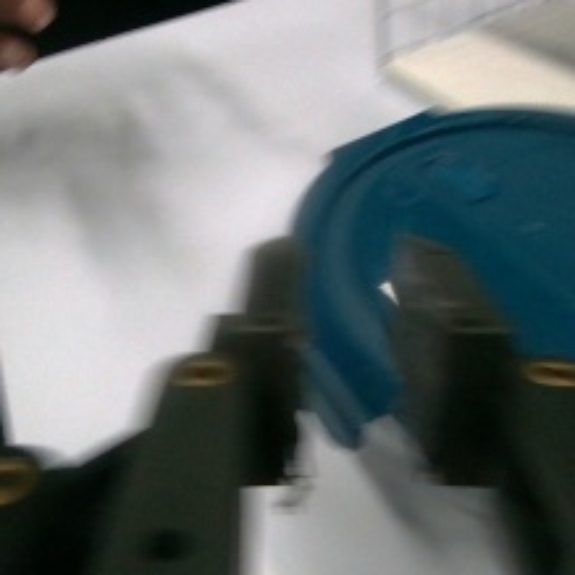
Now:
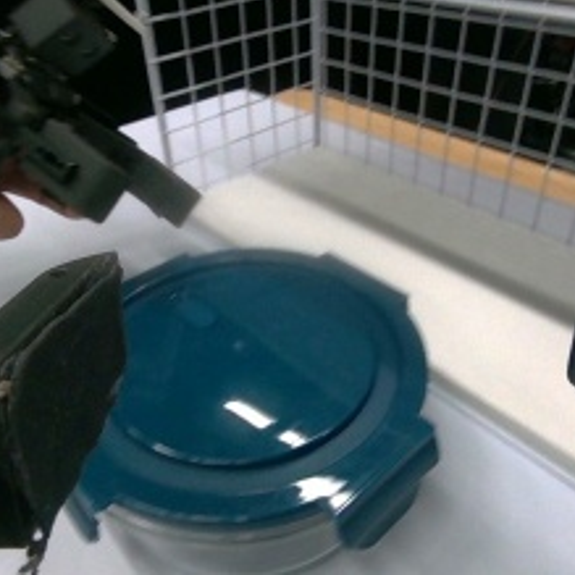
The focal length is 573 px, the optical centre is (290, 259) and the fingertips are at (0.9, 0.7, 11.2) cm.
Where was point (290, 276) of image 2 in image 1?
out of view
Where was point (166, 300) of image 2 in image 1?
[420, 164]
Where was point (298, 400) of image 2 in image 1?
out of view
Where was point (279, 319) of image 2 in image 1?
out of view
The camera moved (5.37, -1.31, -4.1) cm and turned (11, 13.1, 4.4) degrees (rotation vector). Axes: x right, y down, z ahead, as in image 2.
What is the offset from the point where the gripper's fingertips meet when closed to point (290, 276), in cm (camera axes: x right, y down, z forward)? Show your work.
In image 1: out of view, so can't triangulate
Estimated depth ≈ 26.5 cm
Right of the camera = (x - centre x) * depth / focal length = (290 - 290) * 26.5 / 573 = 0.0 cm
Down from the camera = (y - centre y) * depth / focal length = (276 - 259) * 26.5 / 573 = 0.8 cm
From the fingertips = (right, down, depth) - fingertips = (0.0, 0.8, 26.5) - (0.9, 0.7, 11.2) = (-0.9, 0.1, 15.3) cm
Between the fingers? no
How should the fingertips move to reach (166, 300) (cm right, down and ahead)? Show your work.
In image 1: (420, 164)
Lens distortion: small
Corrected for the turn = (420, 164) rotated by (-11, -13.1, -4.4) degrees = (283, 272)
Disparity in x = 283 - 166 = 117 px
Pixels from centre = 283 - 290 = -7 px
Depth = (focal length * move right - pixels from centre * move ahead) / disparity = (573 * 5.37 - (-7) * (-4.1)) / 117 = (3077.01 - 28.7) / 117 = 3048.31 / 117 = 26.1 cm
Right of the camera = (x - centre x) * depth / focal length = (166 - 290) * 26.1 / 573 = -5.6 cm
Down from the camera = (y - centre y) * depth / focal length = (300 - 259) * 26.1 / 573 = 1.9 cm
From the fingertips = (right, down, depth) - fingertips = (-5.6, 1.9, 26.1) - (0.9, 0.7, 11.2) = (-6.5, 1.2, 14.9) cm
Between the fingers? no
